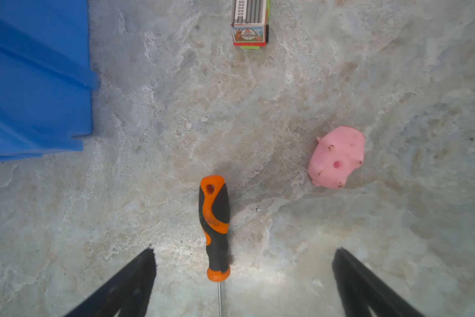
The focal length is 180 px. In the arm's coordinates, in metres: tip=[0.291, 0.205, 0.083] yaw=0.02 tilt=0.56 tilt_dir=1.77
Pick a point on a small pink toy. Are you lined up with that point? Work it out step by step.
Small pink toy: at (337, 157)
Where the gripper would land: (255, 220)
Error right in the image: about 0.061 m
Error up in the image: about 0.050 m
Image right, in the arm's axes = (cos(yaw), sin(yaw)) = (cos(0.02), sin(0.02)) = (1.000, 0.020)
Image up, in the arm's axes = (-sin(yaw), cos(yaw)) = (-0.020, 1.000)
Move = error right * image right + error up * image up = 0.061 * (1.000, 0.020) + 0.050 * (-0.020, 1.000) = (0.060, 0.051) m
New position = tip + move = (0.291, 0.205) + (0.060, 0.051) = (0.351, 0.256) m
Distance to move = sqrt(0.060^2 + 0.051^2) = 0.079 m
Lined up (within 0.02 m)? 0.079 >= 0.02, so no
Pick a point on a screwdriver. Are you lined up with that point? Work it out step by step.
Screwdriver: at (214, 201)
Where the gripper would land: (255, 220)
Error right in the image: about -0.031 m
Error up in the image: about 0.020 m
Image right, in the arm's axes = (cos(yaw), sin(yaw)) = (cos(0.02), sin(0.02)) = (1.000, 0.020)
Image up, in the arm's axes = (-sin(yaw), cos(yaw)) = (-0.020, 1.000)
Move = error right * image right + error up * image up = -0.031 * (1.000, 0.020) + 0.020 * (-0.020, 1.000) = (-0.031, 0.019) m
New position = tip + move = (0.291, 0.205) + (-0.031, 0.019) = (0.260, 0.224) m
Distance to move = sqrt((-0.031)^2 + 0.019^2) = 0.036 m
Lined up (within 0.02 m)? 0.036 >= 0.02, so no
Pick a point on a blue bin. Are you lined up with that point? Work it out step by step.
Blue bin: at (47, 80)
Where the gripper would land: (255, 220)
Error right in the image: about -0.156 m
Error up in the image: about 0.108 m
Image right, in the arm's axes = (cos(yaw), sin(yaw)) = (cos(0.02), sin(0.02)) = (1.000, 0.020)
Image up, in the arm's axes = (-sin(yaw), cos(yaw)) = (-0.020, 1.000)
Move = error right * image right + error up * image up = -0.156 * (1.000, 0.020) + 0.108 * (-0.020, 1.000) = (-0.158, 0.105) m
New position = tip + move = (0.291, 0.205) + (-0.158, 0.105) = (0.133, 0.310) m
Distance to move = sqrt((-0.158)^2 + 0.105^2) = 0.190 m
Lined up (within 0.02 m)? 0.190 >= 0.02, so no
